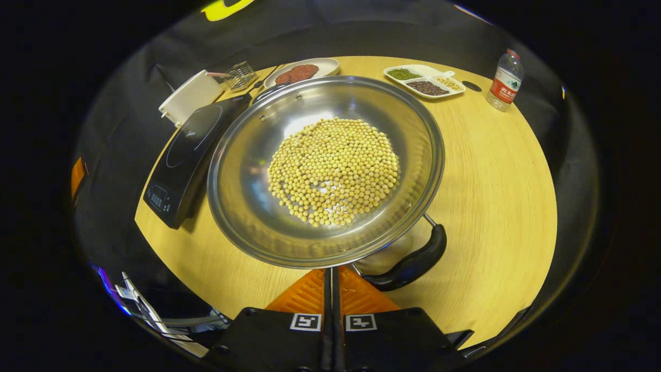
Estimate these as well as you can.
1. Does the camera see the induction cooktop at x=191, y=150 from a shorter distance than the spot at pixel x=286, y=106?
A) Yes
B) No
B
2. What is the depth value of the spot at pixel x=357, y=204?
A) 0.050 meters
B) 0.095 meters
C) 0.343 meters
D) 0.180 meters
D
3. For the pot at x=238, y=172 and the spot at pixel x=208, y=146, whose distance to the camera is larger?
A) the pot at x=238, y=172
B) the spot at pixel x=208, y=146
B
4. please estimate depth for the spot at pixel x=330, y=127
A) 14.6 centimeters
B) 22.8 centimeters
B
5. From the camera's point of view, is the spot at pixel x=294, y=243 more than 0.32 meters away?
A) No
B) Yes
A
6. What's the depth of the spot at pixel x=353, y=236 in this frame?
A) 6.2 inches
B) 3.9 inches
A
